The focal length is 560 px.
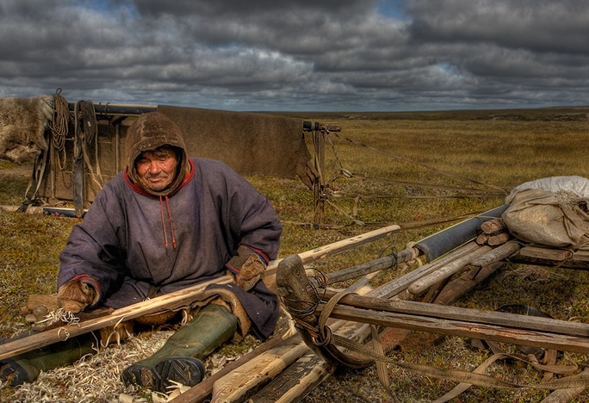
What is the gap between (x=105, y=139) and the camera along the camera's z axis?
430 inches

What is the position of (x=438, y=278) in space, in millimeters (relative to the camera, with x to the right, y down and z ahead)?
(1080, 577, 4102)

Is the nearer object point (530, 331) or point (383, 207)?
point (530, 331)

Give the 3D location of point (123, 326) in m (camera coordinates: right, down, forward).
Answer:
(-1.30, 0.96, 4.34)

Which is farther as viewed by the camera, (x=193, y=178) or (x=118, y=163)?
(x=118, y=163)

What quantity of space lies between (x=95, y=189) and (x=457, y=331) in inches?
381

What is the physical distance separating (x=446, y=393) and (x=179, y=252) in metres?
2.28

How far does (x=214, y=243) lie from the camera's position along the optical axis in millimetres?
4625

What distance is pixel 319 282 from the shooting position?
10.4 feet

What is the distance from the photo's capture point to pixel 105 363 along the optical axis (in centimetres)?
410

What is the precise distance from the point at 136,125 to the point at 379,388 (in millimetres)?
2700

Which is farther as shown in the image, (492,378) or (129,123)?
(129,123)

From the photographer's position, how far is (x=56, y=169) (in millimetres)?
11351

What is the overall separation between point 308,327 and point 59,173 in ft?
31.4

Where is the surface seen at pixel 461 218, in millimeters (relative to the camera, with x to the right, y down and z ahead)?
(2231, 224, 7278)

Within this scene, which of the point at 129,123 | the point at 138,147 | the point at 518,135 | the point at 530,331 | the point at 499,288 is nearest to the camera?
the point at 530,331

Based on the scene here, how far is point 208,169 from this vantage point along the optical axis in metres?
4.65

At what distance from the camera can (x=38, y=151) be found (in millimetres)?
10775

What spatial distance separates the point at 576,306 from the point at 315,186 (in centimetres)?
515

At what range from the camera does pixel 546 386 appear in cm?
253

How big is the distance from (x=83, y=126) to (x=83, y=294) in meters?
7.42

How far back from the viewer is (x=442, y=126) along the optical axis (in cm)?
6770

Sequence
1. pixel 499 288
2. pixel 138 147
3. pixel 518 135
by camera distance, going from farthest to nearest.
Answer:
pixel 518 135 > pixel 499 288 > pixel 138 147
